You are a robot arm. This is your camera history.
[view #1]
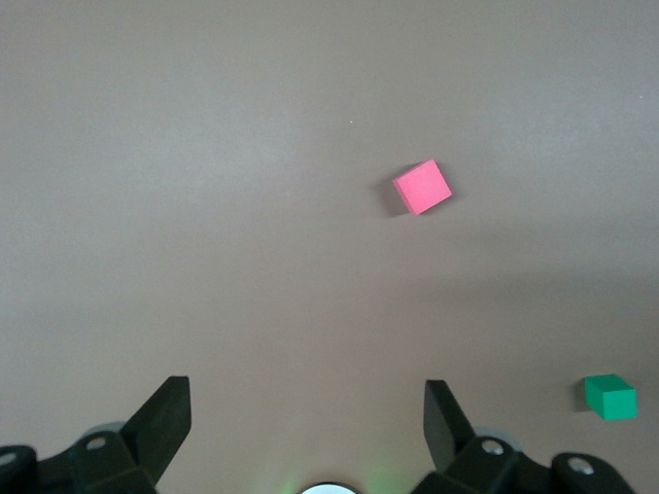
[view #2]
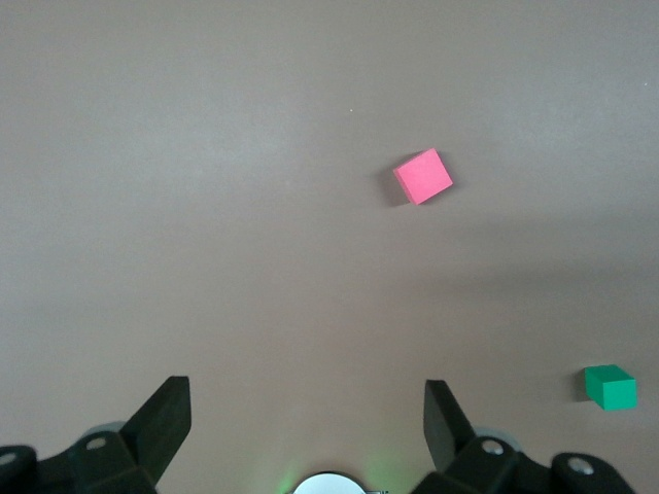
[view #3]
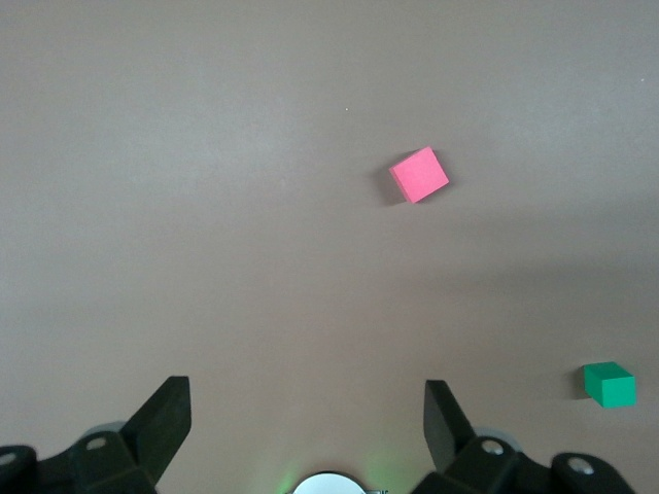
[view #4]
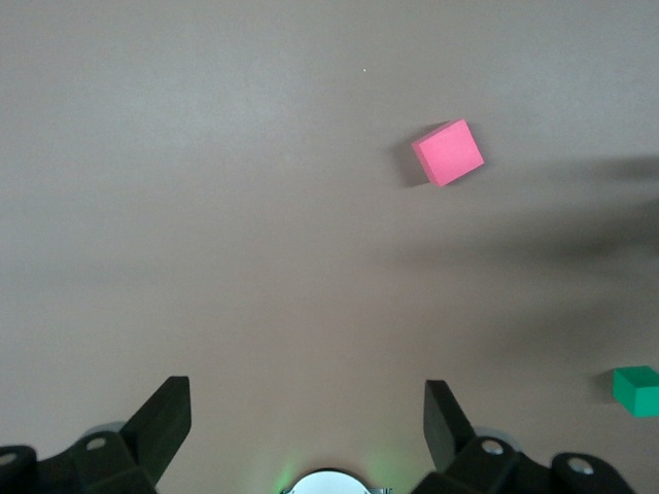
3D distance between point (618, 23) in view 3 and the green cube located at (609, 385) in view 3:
53.9 cm
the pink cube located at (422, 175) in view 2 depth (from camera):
56.6 cm
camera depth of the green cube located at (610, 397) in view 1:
61.9 cm
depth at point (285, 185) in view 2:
63.6 cm
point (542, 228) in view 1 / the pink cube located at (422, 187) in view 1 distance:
21.9 cm
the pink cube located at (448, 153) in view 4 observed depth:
47.5 cm
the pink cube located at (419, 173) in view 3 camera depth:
56.3 cm
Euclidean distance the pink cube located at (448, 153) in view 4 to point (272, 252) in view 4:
27.6 cm
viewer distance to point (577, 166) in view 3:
60.6 cm
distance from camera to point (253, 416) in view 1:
70.7 cm
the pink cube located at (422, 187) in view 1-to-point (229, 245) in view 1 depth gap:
8.7 cm
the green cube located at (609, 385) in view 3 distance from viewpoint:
61.7 cm
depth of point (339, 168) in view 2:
62.6 cm
